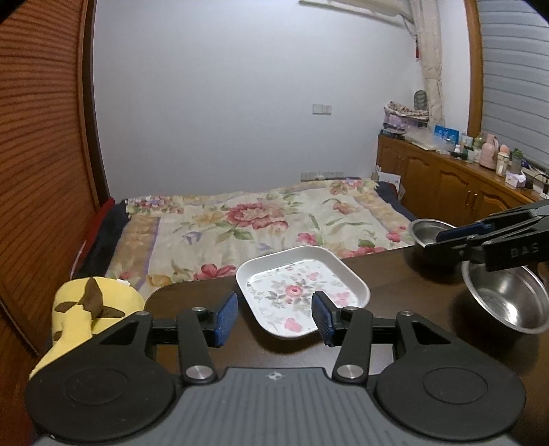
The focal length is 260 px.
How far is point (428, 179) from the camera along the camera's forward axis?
65.09 inches

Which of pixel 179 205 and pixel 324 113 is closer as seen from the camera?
pixel 179 205

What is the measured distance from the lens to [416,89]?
1.97 meters

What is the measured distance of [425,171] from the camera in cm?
166.1

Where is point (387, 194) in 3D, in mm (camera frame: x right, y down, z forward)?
(645, -261, 1383)

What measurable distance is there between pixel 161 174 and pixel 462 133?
8.364ft

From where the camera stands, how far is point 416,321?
0.09 m

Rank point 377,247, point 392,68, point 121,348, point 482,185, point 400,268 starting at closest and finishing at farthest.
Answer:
point 121,348 → point 400,268 → point 377,247 → point 482,185 → point 392,68

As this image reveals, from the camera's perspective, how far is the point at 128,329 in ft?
0.27

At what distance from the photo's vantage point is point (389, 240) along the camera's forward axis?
0.98 m

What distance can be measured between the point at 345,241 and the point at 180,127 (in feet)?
5.20

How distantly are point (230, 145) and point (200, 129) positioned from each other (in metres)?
0.28

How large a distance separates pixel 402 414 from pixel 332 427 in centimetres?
1.6

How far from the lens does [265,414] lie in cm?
4.6

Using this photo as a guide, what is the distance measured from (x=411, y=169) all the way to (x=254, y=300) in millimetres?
1978

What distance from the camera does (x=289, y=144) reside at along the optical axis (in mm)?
2074

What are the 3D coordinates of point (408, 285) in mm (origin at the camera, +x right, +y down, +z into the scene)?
(200, 71, 349)

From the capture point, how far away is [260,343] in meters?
0.27

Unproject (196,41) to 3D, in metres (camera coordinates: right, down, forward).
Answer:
(-0.621, -1.512, 1.451)

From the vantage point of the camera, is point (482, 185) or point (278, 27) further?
point (278, 27)

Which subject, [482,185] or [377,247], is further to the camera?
[482,185]

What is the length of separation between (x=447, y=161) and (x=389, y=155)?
0.72 meters

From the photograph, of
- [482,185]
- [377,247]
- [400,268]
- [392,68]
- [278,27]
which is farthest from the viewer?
[392,68]
